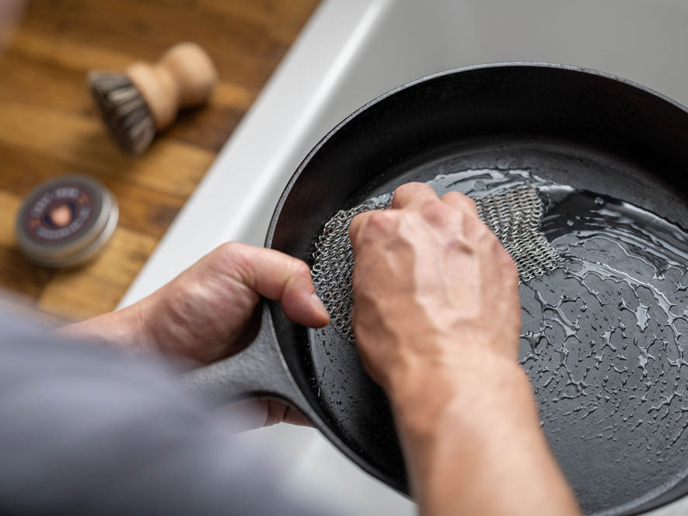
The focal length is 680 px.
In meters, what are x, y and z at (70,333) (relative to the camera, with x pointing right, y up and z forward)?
(-0.16, -0.04, 0.40)

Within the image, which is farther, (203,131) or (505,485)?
(203,131)

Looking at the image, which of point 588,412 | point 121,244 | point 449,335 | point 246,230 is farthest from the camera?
point 121,244

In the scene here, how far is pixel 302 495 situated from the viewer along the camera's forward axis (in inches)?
8.8

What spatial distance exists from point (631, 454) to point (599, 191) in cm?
19

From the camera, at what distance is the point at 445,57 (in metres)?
0.81

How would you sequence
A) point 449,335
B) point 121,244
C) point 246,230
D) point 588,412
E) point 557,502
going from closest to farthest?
point 557,502 < point 449,335 < point 588,412 < point 246,230 < point 121,244

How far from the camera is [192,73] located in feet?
2.52

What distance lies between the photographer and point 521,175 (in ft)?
1.67

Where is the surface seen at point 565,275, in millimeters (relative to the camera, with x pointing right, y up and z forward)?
(149, -12, 455)

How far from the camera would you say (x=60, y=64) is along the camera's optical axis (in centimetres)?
89

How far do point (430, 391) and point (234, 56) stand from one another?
2.12ft

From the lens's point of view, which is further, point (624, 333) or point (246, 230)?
point (246, 230)

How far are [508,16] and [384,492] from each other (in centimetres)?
53

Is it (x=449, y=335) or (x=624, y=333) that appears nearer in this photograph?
(x=449, y=335)

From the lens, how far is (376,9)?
0.72 metres

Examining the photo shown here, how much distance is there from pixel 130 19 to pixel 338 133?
1.88 ft

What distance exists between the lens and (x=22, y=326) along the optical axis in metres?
0.21

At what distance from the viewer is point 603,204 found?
49 cm

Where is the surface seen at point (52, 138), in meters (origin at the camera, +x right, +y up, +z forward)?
(-0.36, 0.15, 0.85)

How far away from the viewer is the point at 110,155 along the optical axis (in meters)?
0.82

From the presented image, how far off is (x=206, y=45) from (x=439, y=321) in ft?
2.10

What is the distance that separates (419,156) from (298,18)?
0.42 metres
